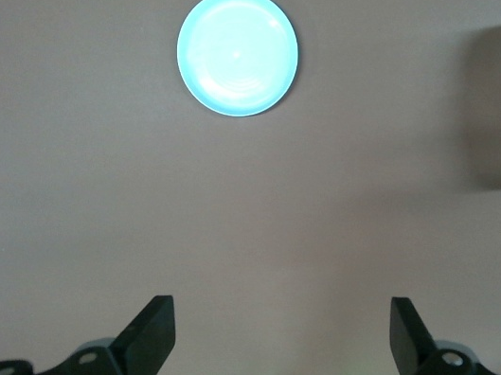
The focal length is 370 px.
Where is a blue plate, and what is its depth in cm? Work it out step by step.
Pixel: (238, 44)
Edge pixels: (177, 53), (297, 53)
Span in pixels = 297 − 177 = 120 px
True span ≈ 18.5 cm
Depth = focal length × true span / span in pixels = 370 × 18.5 / 120 = 57.0 cm
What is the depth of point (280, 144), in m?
0.598
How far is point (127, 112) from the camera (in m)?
0.594
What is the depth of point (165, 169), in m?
0.610
